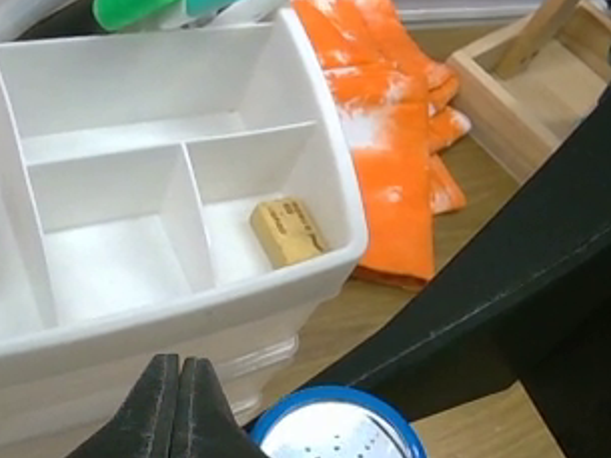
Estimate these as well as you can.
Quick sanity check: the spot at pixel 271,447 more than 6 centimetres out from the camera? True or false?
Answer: True
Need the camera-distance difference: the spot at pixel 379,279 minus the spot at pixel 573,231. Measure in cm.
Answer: Around 48.3 centimetres
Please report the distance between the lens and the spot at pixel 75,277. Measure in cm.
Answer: Around 30.1 centimetres
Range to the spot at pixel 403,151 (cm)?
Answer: Around 67.7 centimetres
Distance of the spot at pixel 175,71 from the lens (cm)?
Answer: Around 34.5 centimetres
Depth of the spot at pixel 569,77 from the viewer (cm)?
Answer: Around 87.8 centimetres
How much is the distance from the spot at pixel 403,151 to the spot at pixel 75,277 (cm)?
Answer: Around 42.2 centimetres
